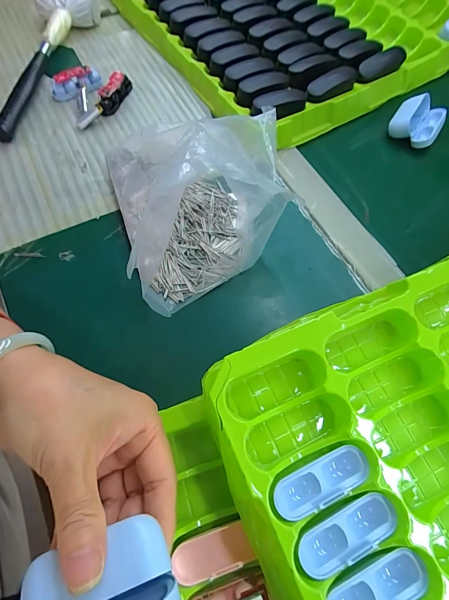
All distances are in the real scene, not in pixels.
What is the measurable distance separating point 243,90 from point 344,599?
43.9 cm

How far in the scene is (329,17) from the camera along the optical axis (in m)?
0.441

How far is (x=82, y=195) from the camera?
1.152 feet

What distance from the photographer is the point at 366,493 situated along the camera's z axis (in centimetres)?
20.9

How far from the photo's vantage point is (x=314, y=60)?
397mm

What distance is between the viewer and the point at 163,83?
427mm

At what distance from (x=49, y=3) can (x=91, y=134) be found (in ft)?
0.715

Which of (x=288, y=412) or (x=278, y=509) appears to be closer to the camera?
(x=278, y=509)

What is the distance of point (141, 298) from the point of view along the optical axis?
0.967 ft

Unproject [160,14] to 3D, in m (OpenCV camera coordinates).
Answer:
(-0.082, -0.368, 0.434)

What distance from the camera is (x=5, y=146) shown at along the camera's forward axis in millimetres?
377

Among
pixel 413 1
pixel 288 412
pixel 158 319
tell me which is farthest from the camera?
pixel 413 1

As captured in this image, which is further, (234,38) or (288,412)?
(234,38)

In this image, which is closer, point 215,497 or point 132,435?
point 132,435

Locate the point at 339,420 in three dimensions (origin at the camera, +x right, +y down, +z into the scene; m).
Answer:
(0.081, 0.085, 0.236)

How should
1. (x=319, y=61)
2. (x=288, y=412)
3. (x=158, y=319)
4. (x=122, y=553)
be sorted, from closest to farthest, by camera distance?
(x=122, y=553) → (x=288, y=412) → (x=158, y=319) → (x=319, y=61)

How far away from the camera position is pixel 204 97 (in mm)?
407

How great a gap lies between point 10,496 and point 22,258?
0.669 ft

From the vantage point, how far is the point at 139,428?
7.38 inches

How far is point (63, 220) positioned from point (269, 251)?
0.209 meters

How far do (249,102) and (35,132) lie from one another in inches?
9.64

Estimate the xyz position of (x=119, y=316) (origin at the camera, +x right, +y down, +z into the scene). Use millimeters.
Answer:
(-94, 15, 300)

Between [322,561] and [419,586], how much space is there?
0.056 metres
